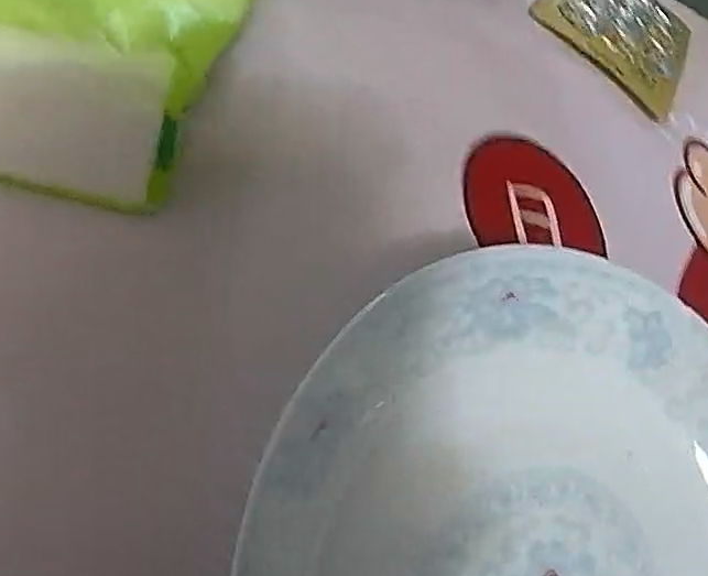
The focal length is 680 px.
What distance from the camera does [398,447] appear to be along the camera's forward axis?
0.143 meters

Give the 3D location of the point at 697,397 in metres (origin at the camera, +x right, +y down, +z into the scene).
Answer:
(0.096, 0.024, 0.170)

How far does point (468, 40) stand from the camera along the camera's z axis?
231 mm

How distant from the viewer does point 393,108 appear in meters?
0.200

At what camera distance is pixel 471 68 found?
22.4 cm

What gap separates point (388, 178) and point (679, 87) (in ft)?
0.619

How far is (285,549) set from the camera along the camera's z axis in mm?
120

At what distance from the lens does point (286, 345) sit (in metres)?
0.154

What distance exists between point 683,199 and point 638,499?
0.133 m

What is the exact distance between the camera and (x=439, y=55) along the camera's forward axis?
0.221 m

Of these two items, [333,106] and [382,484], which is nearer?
[382,484]

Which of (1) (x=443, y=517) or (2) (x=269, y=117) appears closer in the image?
(1) (x=443, y=517)

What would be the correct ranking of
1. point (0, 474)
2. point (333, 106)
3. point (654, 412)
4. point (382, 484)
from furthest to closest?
point (333, 106) > point (654, 412) > point (382, 484) > point (0, 474)

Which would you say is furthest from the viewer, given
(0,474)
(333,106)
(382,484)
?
(333,106)

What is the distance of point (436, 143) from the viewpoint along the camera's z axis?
200 mm

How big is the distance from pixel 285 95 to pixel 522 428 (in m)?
0.109

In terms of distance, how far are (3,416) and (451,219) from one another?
0.413 feet

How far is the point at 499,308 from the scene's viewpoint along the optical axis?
15.5cm

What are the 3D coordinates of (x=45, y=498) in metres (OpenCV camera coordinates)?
(-0.061, 0.040, 0.120)

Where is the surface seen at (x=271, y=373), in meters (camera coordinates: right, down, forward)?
(-0.018, 0.019, 0.149)

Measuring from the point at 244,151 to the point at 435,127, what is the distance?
2.44 inches

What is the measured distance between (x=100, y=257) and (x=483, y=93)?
0.138m
